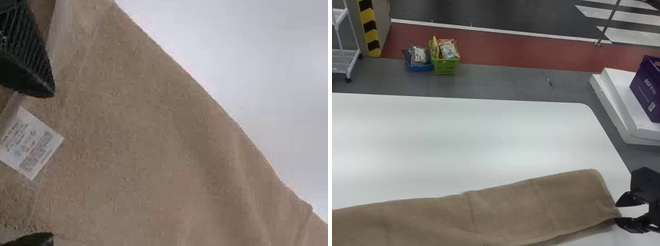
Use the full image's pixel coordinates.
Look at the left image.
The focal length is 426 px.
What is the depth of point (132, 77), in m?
0.29
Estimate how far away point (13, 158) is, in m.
0.23
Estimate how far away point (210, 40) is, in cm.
37.8
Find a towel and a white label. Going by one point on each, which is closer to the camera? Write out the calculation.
Towel: pixel (175, 158), depth ≈ 33.8 cm
White label: pixel (28, 142), depth ≈ 23.6 cm
Depths: 23.6 < 33.8
Answer: white label
